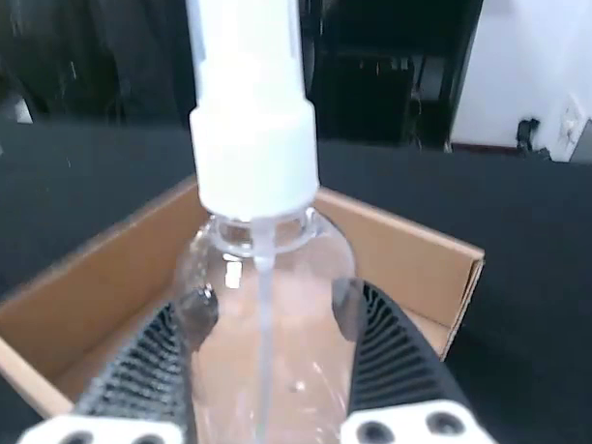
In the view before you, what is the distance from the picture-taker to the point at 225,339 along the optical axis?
9.5 centimetres

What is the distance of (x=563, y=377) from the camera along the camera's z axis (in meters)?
0.22

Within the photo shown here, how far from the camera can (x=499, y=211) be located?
0.30 metres

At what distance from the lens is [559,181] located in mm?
327

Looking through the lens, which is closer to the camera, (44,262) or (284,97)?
(284,97)

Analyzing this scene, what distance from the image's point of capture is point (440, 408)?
0.267 feet

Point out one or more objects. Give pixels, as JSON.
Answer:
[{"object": "clear bottle", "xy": [281, 281]}]

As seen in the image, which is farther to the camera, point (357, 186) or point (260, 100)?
point (357, 186)

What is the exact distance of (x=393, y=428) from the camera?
7.8 cm

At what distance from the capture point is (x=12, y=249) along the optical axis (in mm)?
263

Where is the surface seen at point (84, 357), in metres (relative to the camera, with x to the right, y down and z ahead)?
(-0.111, 0.071, 0.232)

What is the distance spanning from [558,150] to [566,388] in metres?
1.30

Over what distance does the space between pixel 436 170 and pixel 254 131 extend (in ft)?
0.92

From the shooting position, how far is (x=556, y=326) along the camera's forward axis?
0.772ft

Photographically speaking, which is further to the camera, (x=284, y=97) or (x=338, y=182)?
(x=338, y=182)

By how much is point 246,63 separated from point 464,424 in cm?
7.5

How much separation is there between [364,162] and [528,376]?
0.19m

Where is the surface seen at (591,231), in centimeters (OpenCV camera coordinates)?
(19.2, 0.6, 28.7)
